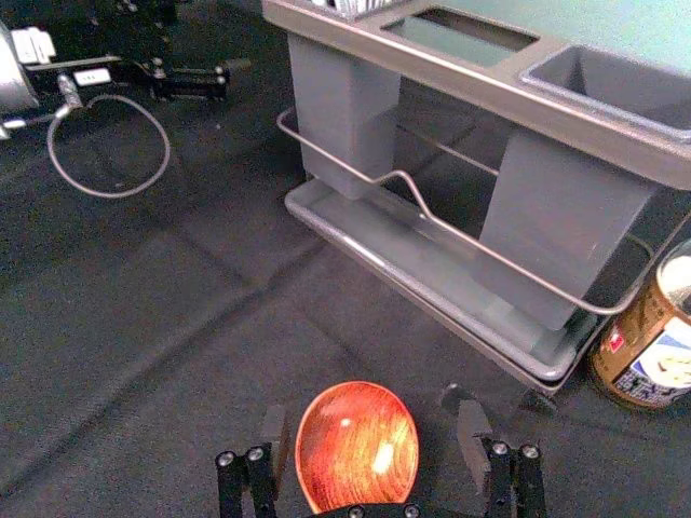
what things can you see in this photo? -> there's a round reddish wooden object between gripper fingers, a rack with grey containers, a brown can, a looped cable and a dark cloth.
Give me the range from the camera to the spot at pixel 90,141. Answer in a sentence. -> The estimated depth of the spot at pixel 90,141 from the camera is 16.9 inches.
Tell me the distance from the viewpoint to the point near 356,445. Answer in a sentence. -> The camera is separated from the point near 356,445 by 8.8 inches.
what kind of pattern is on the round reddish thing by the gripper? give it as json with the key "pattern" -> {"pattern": "wood grain"}
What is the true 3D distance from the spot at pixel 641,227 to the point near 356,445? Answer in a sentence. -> The real-world distance between the spot at pixel 641,227 and the point near 356,445 is approximately 11.5 inches.
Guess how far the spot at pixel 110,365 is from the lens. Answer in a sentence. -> The spot at pixel 110,365 has a depth from the camera of 10.7 inches.
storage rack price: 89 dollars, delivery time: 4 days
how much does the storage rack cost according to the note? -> the storage rack costs 89 dollars.
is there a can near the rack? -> yes, there is
